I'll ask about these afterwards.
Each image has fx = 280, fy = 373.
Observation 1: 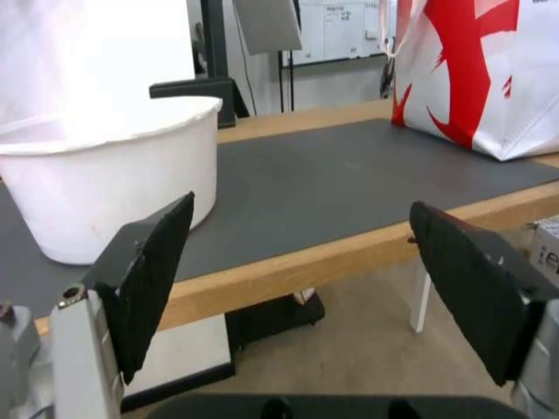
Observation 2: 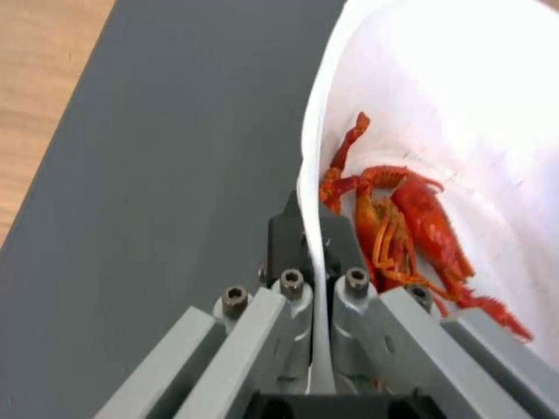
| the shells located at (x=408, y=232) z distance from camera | 18.0 cm. |
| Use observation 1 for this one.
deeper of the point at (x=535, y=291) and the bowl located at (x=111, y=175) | The bowl located at (x=111, y=175). |
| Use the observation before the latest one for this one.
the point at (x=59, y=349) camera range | 6.2 cm. |
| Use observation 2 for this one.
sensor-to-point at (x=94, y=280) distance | 16.7 cm. |
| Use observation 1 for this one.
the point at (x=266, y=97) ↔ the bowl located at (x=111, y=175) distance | 301.5 cm. |
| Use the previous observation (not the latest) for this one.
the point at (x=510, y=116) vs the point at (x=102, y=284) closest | The point at (x=102, y=284). |
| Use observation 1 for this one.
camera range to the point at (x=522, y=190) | 32.8 cm. |
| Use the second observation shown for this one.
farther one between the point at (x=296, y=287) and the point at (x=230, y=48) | The point at (x=230, y=48). |
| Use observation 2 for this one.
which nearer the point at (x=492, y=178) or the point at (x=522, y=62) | The point at (x=522, y=62). |
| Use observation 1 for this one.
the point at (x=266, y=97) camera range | 310.6 cm. |
